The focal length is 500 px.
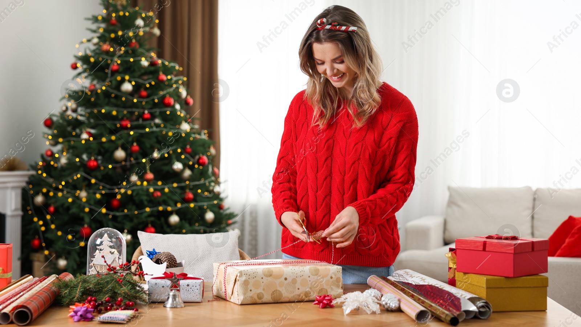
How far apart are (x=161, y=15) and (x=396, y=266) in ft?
10.0

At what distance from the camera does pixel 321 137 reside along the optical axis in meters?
1.61

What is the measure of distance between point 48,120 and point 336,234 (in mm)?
2779

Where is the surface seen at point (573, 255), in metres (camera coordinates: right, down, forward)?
(1.79, 0.58, 3.16)

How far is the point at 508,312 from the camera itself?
1199mm

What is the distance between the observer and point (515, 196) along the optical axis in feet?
12.8

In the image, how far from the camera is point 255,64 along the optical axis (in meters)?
4.67

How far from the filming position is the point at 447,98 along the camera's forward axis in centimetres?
442

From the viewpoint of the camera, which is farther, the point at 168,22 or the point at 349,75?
the point at 168,22

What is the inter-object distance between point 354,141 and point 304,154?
0.18 meters

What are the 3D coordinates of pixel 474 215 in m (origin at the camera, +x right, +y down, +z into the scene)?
(1.45, 0.41, 3.94)

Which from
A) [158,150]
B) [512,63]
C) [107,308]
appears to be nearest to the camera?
[107,308]

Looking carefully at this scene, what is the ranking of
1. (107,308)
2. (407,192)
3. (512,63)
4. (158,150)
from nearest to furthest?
1. (107,308)
2. (407,192)
3. (158,150)
4. (512,63)

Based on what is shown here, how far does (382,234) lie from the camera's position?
1.58 m

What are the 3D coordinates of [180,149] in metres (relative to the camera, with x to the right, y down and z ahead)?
(-0.76, -0.09, 3.46)

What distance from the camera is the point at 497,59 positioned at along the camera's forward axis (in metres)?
4.24

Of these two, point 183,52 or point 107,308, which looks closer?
point 107,308

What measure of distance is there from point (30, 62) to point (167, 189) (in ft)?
5.33

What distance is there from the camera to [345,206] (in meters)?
1.57

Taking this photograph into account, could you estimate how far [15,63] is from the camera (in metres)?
3.74

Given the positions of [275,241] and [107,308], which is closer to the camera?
[107,308]

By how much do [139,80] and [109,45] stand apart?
1.10 feet

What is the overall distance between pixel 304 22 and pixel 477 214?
227cm
